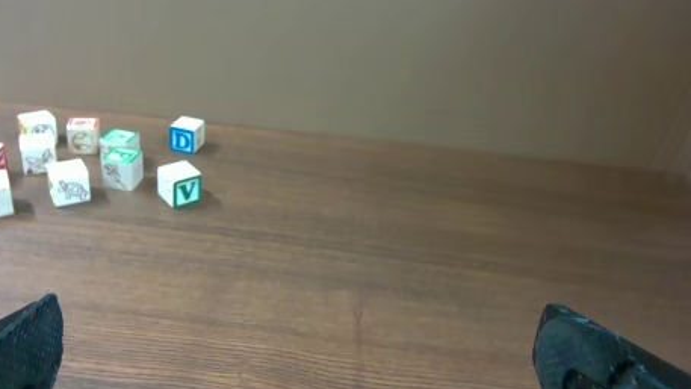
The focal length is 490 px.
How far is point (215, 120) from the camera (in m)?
0.632
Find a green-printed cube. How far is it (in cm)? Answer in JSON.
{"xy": [120, 161], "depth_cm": 45.2}
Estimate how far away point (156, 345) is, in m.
0.309
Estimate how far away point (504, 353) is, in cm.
33.5
